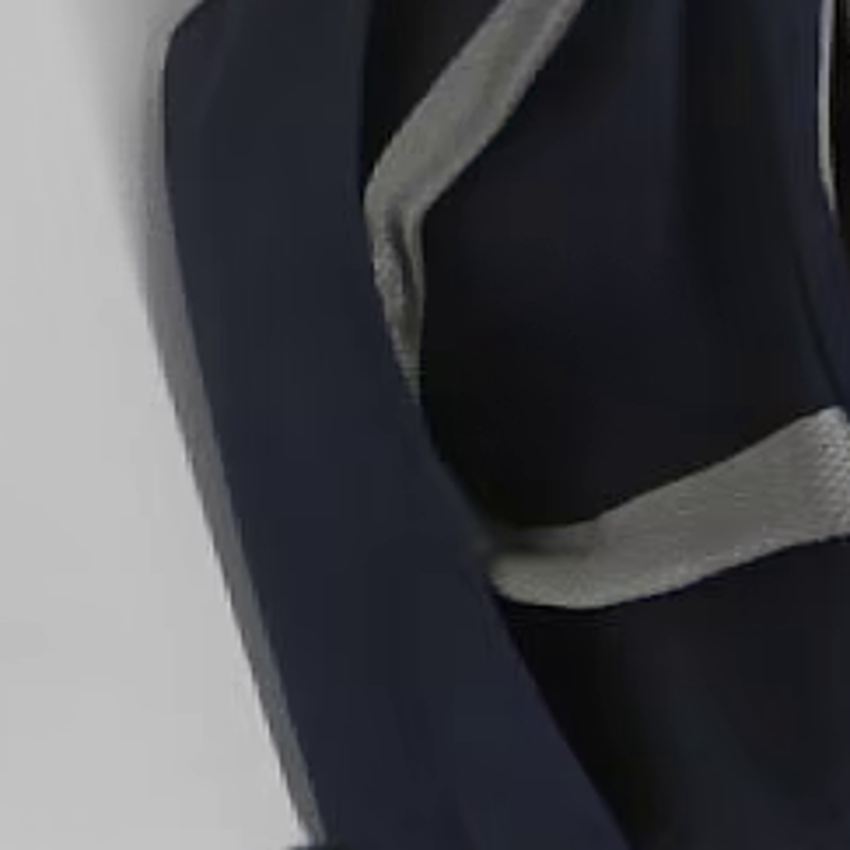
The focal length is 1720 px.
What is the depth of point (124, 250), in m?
0.38
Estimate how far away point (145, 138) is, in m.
0.38
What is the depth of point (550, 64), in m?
0.29
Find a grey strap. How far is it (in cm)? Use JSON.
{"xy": [799, 487], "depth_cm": 25.8}
